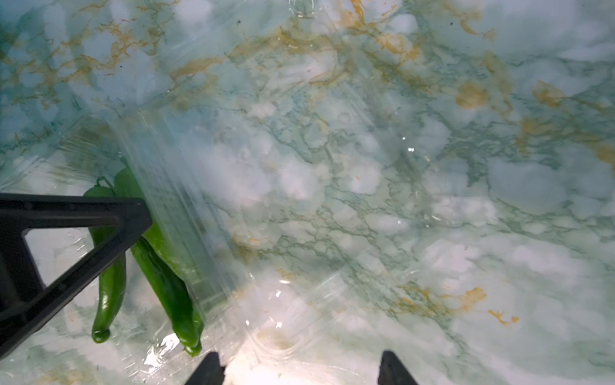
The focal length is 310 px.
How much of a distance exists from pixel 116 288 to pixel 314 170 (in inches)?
5.92

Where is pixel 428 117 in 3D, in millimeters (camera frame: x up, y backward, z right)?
(39, -178, 68)

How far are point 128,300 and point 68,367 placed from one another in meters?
0.081

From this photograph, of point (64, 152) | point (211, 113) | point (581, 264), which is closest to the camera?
point (581, 264)

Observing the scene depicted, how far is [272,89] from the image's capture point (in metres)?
0.200

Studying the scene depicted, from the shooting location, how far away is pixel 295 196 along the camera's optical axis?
0.193m

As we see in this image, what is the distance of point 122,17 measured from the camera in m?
0.233

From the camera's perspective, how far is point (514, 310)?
16.5 centimetres

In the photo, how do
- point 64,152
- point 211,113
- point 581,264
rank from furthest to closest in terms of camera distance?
point 64,152 → point 211,113 → point 581,264

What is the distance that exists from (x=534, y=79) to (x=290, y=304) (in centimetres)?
17.9

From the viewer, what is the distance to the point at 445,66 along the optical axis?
178mm

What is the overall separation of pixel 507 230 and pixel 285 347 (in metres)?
0.141

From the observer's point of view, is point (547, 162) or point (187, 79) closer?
point (547, 162)

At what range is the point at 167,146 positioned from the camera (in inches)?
8.53

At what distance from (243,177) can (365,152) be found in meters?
0.080

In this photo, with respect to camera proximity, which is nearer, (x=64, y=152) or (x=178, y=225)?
(x=178, y=225)

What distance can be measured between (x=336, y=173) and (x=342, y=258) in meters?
0.048

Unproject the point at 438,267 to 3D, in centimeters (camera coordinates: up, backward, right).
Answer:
(-3.9, -17.4, 7.2)

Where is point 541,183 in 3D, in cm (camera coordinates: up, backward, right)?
(0.4, -16.5, 12.0)

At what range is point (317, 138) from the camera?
0.630ft

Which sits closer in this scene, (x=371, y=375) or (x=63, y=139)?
(x=371, y=375)

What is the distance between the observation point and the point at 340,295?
185 mm

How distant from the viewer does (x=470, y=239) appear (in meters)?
0.171
